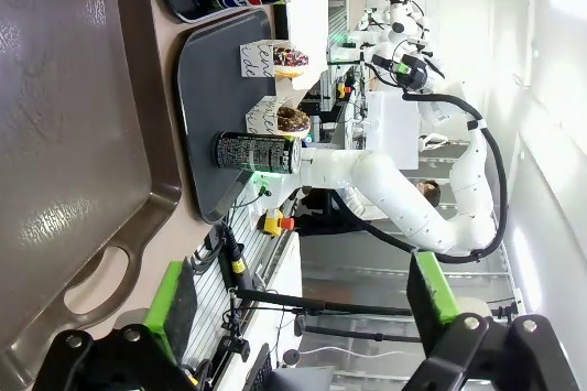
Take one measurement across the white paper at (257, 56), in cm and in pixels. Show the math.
Real size: about 5.7 cm
Edge pixels: (257, 42), (257, 76)
Size in pixels = 76 - 42 = 34 px
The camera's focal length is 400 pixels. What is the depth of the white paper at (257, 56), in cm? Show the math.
Distance from the camera = focal length * real size / size in pixels = 400 * 5.7 / 34 = 67.1 cm
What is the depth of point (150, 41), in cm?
34.0
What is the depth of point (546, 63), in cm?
233.2
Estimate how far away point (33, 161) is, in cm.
24.1
